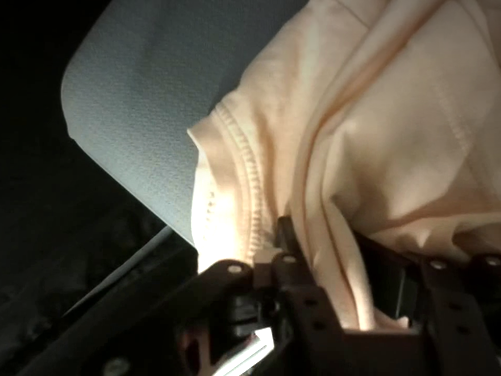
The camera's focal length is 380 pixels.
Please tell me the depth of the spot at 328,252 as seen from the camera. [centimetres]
14.1 cm
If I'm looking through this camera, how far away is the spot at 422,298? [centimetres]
10.0 cm
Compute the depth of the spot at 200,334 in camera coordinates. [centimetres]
9.9 cm
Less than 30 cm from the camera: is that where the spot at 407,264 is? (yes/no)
yes
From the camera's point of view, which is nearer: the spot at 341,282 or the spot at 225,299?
the spot at 225,299
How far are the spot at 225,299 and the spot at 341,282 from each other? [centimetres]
4.9 cm
